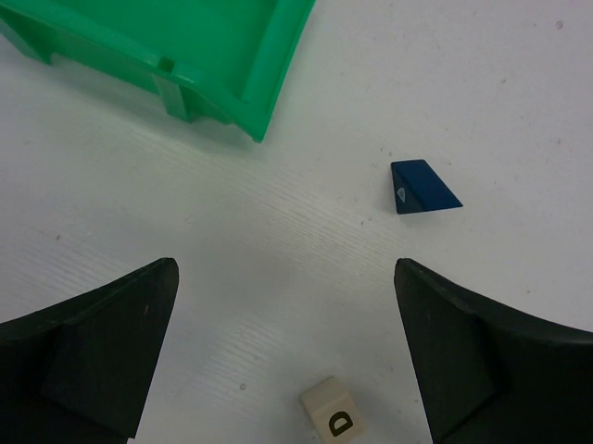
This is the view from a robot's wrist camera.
> Where in the image can you see the bin?
(264,88)
> Find the real distance, not the image one, between the spot at pixel (391,49) and the spot at pixel (513,53). No need to be exact.
approx. 118 millimeters
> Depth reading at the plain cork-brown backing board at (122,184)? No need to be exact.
not in frame
> At which pixel can you see the blue wedge-shaped block, and how far away, in mm?
(423,188), 257 millimeters
